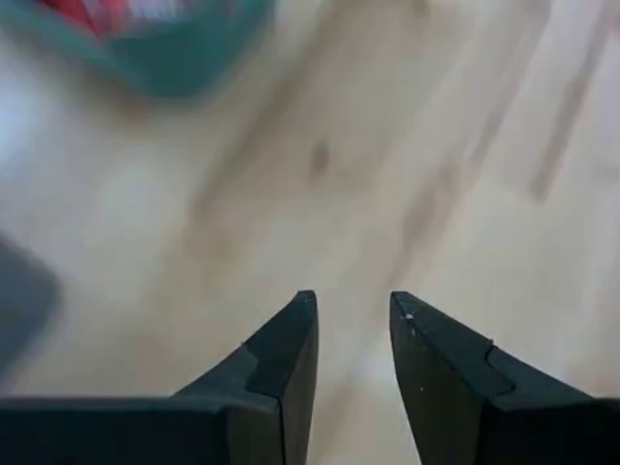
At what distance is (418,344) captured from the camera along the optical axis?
0.083 meters

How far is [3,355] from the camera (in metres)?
0.199

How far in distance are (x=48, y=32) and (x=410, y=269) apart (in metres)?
0.219

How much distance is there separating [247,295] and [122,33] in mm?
132

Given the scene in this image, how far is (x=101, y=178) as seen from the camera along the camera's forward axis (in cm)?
23.5

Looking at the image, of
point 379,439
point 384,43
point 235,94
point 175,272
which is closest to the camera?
point 379,439

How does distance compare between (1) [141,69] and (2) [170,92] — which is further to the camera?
(2) [170,92]

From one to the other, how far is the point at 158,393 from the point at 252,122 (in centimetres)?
15.6

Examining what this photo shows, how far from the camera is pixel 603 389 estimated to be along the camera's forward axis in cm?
21.4

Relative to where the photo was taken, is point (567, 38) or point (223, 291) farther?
point (567, 38)

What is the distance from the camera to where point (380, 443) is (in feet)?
0.655

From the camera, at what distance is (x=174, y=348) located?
0.208m

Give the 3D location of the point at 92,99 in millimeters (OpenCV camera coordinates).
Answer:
(-129, -78, 251)

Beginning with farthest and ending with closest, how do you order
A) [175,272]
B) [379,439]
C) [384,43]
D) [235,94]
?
1. [384,43]
2. [235,94]
3. [175,272]
4. [379,439]

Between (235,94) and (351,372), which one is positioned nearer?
(351,372)

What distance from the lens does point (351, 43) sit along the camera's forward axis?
0.909ft

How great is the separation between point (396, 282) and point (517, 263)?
7.1cm

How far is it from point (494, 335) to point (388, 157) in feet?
0.377

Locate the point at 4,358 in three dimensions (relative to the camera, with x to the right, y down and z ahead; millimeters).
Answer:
(-144, 59, 199)

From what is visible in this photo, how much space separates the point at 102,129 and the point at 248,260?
0.380 feet

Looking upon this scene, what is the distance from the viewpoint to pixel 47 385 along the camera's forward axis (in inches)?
7.82

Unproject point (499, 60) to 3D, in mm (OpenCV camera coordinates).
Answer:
(127, -115, 281)

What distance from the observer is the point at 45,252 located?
0.219m
